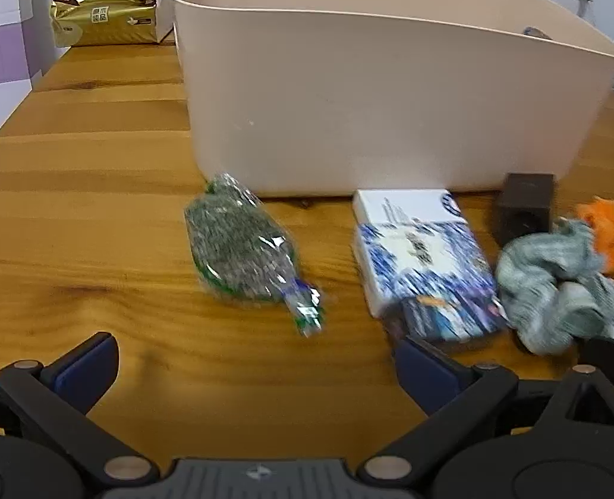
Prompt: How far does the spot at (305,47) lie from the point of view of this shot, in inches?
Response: 7.0 inches from the camera.

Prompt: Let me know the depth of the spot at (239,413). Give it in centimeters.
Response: I'd say 17.2 centimeters.

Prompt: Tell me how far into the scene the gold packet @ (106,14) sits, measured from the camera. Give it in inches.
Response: About 15.5 inches from the camera.

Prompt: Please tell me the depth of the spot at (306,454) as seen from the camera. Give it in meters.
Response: Somewhere near 0.163 meters.

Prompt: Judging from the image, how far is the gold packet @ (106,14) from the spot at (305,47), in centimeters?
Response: Just about 34.3 centimeters.

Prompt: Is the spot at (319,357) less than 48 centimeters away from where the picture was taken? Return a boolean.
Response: True

